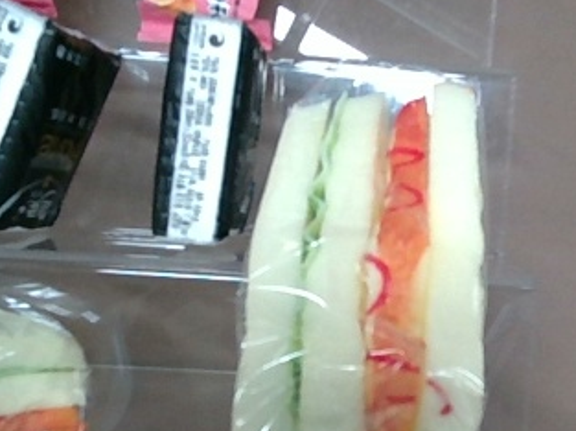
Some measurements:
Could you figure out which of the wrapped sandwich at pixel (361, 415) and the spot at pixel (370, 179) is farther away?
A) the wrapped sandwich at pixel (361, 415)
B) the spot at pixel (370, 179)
B)
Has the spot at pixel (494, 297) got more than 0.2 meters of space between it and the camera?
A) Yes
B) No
A)
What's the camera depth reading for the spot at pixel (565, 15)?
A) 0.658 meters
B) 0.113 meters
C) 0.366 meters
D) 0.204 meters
C)
